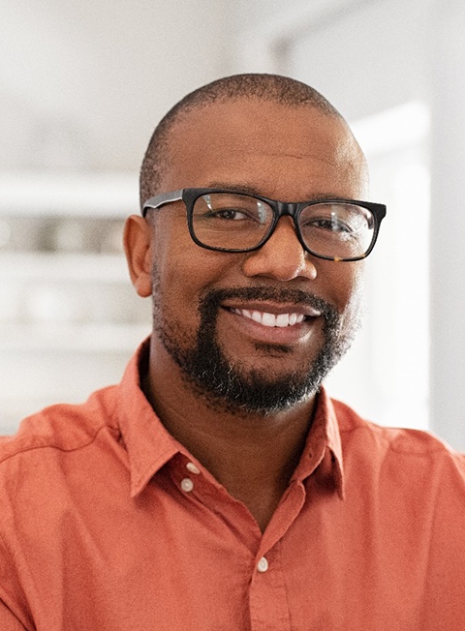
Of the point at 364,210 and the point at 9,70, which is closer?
the point at 364,210

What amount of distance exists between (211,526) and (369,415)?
7.29 ft

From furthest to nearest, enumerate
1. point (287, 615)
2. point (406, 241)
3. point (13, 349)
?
point (13, 349), point (406, 241), point (287, 615)

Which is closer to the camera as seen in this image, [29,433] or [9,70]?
[29,433]

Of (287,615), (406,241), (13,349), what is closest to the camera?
(287,615)

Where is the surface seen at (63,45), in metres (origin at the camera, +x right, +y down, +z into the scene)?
(-0.72, -1.16, 4.01)

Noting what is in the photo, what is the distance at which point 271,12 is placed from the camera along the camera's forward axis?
3.63 meters

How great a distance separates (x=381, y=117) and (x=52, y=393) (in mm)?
1833

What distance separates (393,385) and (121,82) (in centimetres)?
182

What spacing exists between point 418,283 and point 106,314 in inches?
54.1

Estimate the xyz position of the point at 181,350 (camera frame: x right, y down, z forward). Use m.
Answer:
(-0.07, 0.05, 1.30)

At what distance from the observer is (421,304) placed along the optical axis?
3138 millimetres

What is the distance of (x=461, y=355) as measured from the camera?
8.32 feet

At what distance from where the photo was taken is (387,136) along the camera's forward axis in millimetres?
3188

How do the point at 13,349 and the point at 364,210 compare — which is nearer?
the point at 364,210

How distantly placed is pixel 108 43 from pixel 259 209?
9.96 ft

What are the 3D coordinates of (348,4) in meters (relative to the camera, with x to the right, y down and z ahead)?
(0.39, -1.05, 3.15)

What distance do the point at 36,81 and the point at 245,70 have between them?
0.90m

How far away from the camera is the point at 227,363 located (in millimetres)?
1263

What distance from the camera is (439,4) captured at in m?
2.63

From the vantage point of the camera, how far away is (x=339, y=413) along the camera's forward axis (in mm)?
1493

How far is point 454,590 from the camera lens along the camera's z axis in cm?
129

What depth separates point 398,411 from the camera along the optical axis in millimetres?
3225
